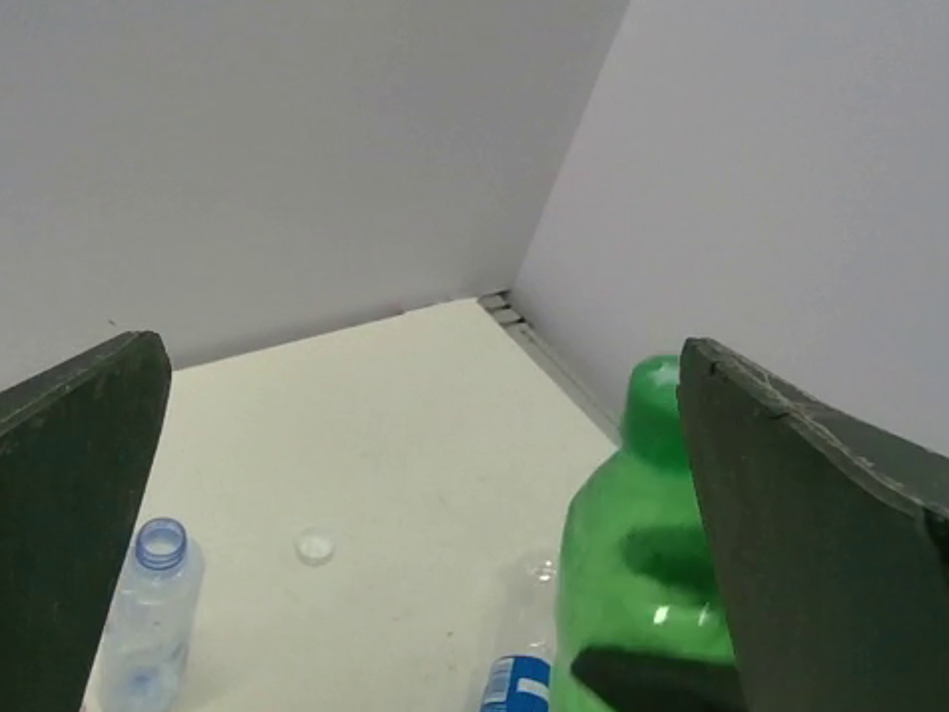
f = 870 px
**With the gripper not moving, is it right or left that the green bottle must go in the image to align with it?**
left

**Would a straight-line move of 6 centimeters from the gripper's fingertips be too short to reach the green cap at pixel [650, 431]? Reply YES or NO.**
YES

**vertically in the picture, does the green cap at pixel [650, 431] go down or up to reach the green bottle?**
down

